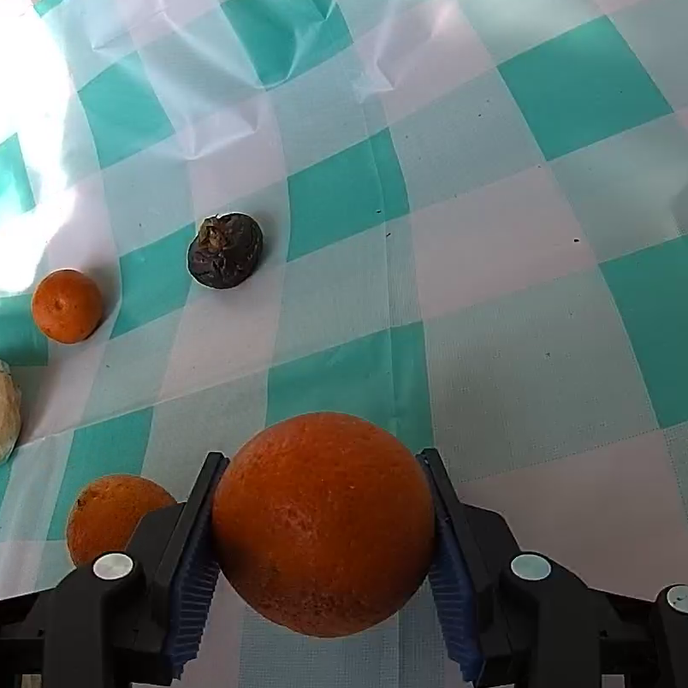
Input: With the gripper at the image centre, which of its sides is more likely to bump the dark round fruit seen at 223,255, right or left?
Output: Left.
Input: Leaving out the nearer of the dark round fruit seen at 223,255 and the orange seen at 323,518 to the camera, is the dark round fruit seen at 223,255 the one left?
Output: Yes.
Input: After mirroring the image top-to-bottom, which would appear higher, the dark round fruit seen at 223,255 or the orange seen at 323,518?
Output: The orange.
